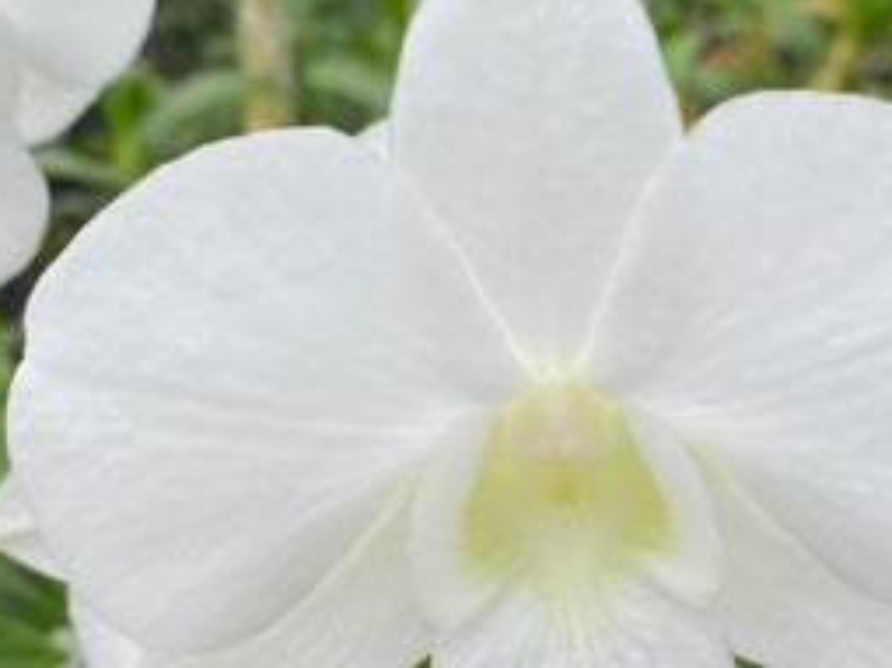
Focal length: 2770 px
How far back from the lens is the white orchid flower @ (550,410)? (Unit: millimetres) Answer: 183 millimetres
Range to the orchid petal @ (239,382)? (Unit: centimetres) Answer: 17.5 centimetres
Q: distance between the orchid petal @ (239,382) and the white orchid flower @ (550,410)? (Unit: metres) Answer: 0.021 metres
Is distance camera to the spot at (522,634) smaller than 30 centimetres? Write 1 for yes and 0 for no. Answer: 1
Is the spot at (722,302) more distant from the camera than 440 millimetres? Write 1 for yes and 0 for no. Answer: 0
